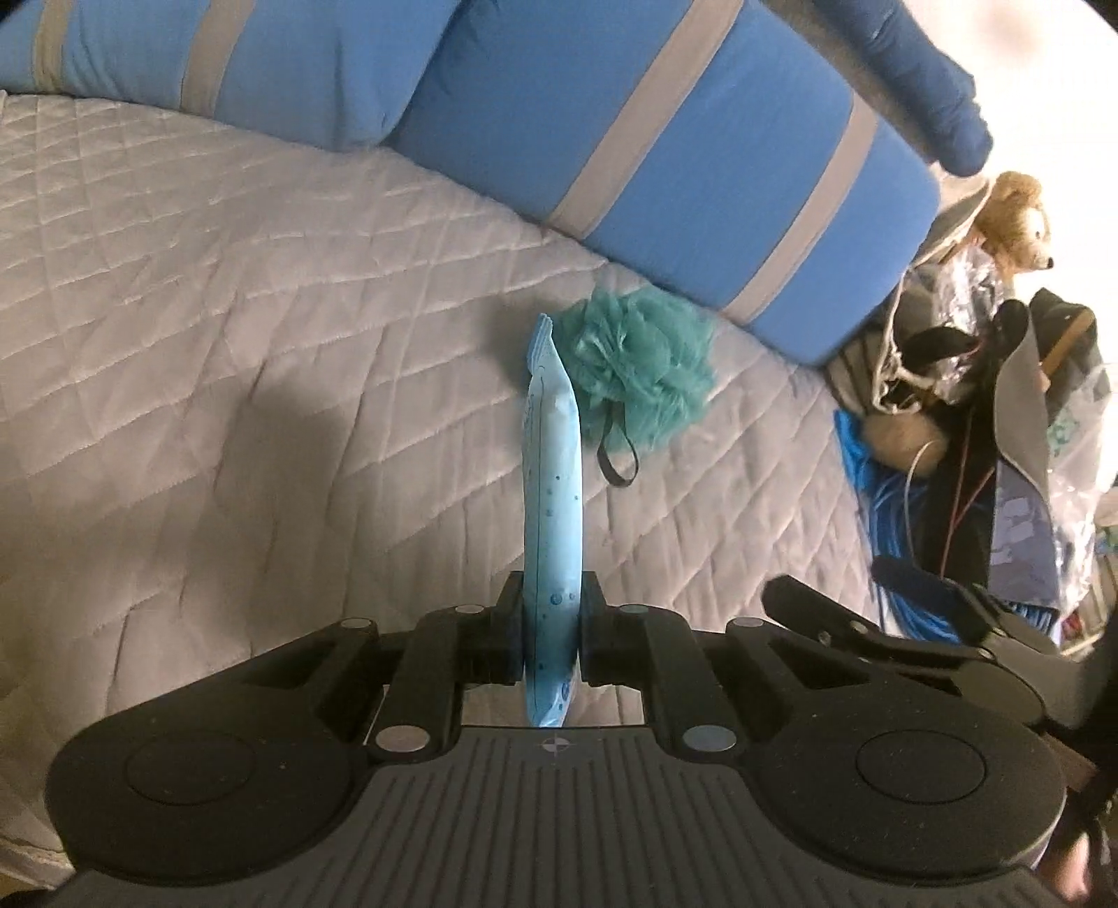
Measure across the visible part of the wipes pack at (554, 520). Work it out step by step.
Real size ≈ 1.3 cm
Endpoints: (524, 520), (582, 521)
Size in the image = √((582 − 524)² + (521 − 520)²) = 58 px
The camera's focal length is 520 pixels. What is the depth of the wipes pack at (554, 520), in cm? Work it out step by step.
Distance from the camera = focal length × real size ÷ size in the image = 520 × 1.3 ÷ 58 = 11.7 cm
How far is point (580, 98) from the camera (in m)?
0.36
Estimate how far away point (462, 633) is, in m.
0.09
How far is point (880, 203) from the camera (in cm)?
43.8
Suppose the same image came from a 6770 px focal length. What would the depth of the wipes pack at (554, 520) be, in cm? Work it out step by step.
Distance from the camera = focal length × real size ÷ size in the image = 6770 × 1.3 ÷ 58 = 151.7 cm
